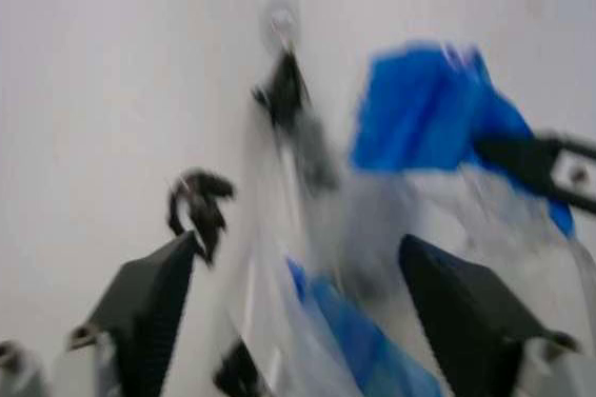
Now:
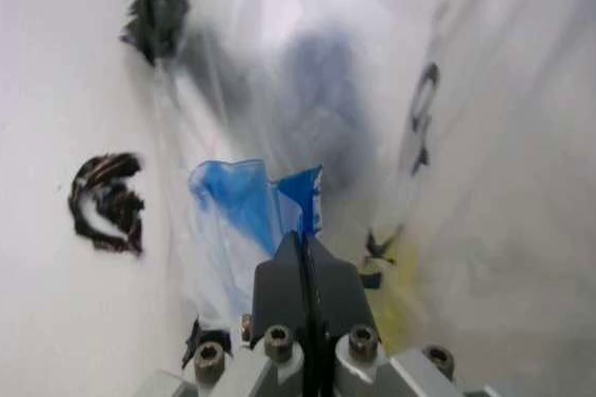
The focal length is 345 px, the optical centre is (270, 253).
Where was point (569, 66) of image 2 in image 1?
[587, 287]
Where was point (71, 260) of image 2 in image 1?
[155, 243]
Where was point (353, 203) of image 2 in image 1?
[389, 312]
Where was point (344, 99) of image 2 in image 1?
[407, 225]
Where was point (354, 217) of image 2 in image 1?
[386, 324]
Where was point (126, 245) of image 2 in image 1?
[202, 254]
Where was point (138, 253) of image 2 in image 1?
[209, 265]
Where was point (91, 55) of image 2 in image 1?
[225, 92]
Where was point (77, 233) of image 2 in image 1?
[168, 224]
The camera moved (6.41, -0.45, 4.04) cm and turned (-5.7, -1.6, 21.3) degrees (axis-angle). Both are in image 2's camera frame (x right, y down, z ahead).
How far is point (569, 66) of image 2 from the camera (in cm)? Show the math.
Same point in image 1: (587, 287)
Lens distortion: small, but non-square pixels can throw off triangulation
Depth ≈ 42.3 cm
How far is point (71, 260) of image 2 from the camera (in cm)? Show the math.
Same point in image 1: (155, 243)
Lens distortion: small
Without the rotation = (155, 243) rotated by (5.7, 1.6, -21.3) degrees = (163, 250)
Shift in x = 163 - 71 = 92 px
Pixels from centre = 163 - 270 = -107 px
Depth = (focal length × move right - pixels from centre × move ahead) / shift = (345 × 6.41 - (-107) × 4.04) / 92 = (2211.45 - (-432.28)) / 92 = 2643.73 / 92 = 28.7 cm
